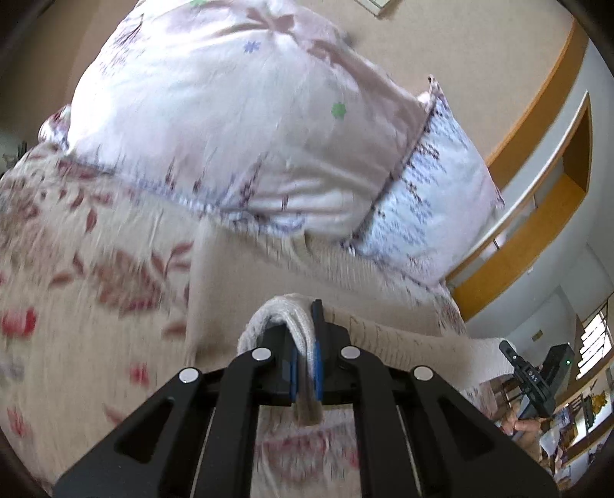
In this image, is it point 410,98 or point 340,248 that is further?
point 340,248

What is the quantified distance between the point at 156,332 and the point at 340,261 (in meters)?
0.32

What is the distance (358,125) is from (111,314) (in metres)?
0.36

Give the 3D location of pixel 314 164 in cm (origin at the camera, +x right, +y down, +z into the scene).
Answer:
(1.2, -11.2, 29.6)

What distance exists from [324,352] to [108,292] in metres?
0.20

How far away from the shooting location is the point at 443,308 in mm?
625

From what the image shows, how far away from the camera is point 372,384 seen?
0.06m

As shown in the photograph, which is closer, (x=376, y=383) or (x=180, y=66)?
(x=376, y=383)

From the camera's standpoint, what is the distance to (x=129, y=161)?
211mm

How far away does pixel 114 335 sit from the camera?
0.14 m

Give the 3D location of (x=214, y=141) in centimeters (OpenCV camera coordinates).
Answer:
(-10.2, -12.3, 23.1)

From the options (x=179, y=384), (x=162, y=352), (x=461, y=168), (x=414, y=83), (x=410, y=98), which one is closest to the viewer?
(x=179, y=384)

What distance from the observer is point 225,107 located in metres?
0.21

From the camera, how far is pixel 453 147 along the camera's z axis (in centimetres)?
40.1

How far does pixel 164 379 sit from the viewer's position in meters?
0.14

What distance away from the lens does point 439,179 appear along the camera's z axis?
0.43 meters

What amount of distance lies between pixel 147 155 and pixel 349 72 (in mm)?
272

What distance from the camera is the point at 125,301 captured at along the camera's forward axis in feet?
0.54

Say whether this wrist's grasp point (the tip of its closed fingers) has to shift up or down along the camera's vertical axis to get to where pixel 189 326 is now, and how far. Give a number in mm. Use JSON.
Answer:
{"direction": "down", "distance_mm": 32}

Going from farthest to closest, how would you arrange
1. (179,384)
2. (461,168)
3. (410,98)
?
1. (461,168)
2. (410,98)
3. (179,384)

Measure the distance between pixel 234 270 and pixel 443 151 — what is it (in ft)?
1.51

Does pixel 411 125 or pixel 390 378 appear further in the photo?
pixel 411 125

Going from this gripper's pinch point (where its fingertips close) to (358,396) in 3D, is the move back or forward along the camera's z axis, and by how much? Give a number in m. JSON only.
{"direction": "back", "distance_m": 0.070}

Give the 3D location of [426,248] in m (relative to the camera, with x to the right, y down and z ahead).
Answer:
(0.288, -0.004, 0.512)

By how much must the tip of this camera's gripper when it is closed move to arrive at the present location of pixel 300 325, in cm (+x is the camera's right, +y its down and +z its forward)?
(-0.2, -0.3, -3.6)

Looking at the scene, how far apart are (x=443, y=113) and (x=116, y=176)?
602 mm

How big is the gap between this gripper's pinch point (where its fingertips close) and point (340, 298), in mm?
229
